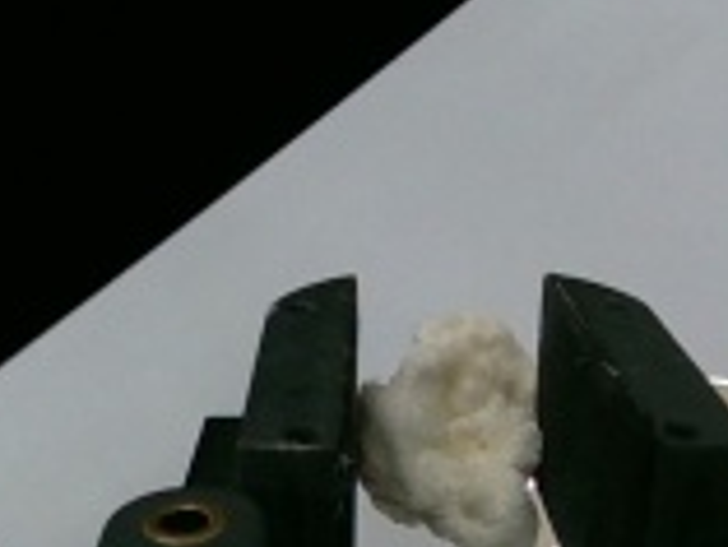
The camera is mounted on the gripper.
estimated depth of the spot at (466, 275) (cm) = 38.5
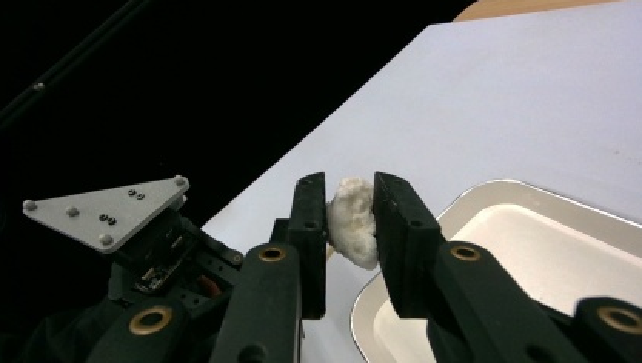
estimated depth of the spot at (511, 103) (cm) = 30.2
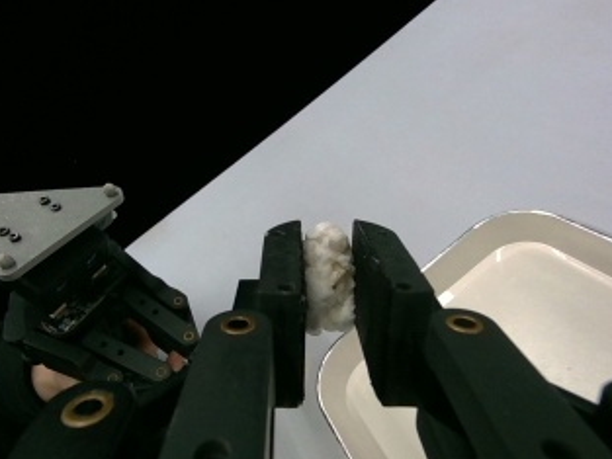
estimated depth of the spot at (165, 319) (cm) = 22.3
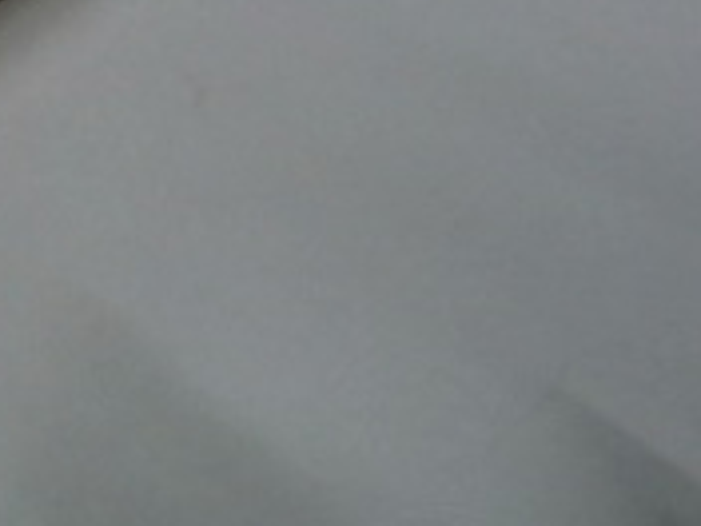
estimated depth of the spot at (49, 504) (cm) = 11.2
